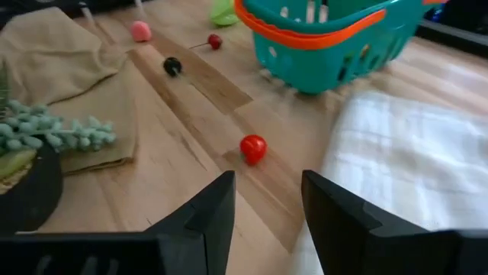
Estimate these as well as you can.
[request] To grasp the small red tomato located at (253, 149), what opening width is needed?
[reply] ~24 millimeters
